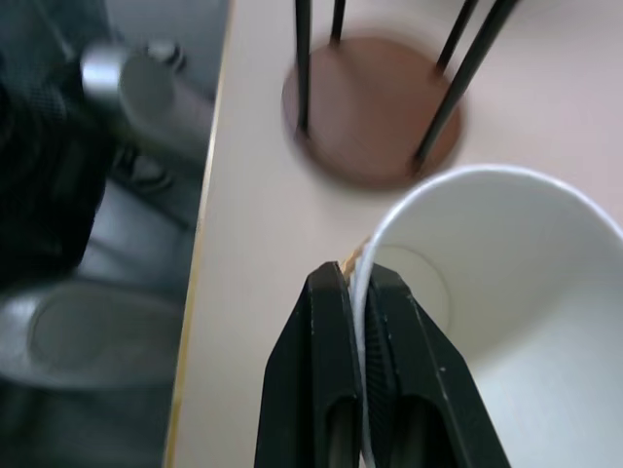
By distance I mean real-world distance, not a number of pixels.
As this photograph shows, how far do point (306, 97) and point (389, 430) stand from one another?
0.175 meters

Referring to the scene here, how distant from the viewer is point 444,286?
13.9cm

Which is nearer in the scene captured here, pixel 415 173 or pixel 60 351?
pixel 415 173

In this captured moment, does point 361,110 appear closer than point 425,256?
No

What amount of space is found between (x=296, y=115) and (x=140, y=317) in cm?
27.8

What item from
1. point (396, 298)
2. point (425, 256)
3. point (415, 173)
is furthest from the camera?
point (415, 173)

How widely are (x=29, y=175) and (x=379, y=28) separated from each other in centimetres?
27.2

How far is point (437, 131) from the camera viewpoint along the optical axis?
7.41 inches

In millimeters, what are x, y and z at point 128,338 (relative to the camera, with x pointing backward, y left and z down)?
(-367, 168, 98)

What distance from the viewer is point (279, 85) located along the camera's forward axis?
23.2 cm

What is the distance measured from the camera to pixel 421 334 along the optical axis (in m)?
0.065

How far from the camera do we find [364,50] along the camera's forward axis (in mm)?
230

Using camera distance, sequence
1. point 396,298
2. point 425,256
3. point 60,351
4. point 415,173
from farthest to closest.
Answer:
point 60,351 → point 415,173 → point 425,256 → point 396,298

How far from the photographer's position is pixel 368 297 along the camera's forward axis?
72 millimetres

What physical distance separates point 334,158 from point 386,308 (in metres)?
0.150

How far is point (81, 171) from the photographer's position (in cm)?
33.5

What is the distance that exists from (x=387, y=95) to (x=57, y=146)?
0.868 feet

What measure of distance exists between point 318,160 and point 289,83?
5.6cm

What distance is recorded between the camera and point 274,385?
6.2cm

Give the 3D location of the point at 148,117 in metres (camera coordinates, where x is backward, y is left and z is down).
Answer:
(-0.399, 0.163, -0.124)

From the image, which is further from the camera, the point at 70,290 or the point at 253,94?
the point at 70,290

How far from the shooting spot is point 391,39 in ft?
0.773

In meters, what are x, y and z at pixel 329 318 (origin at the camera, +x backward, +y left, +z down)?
(-0.067, -0.004, 0.014)
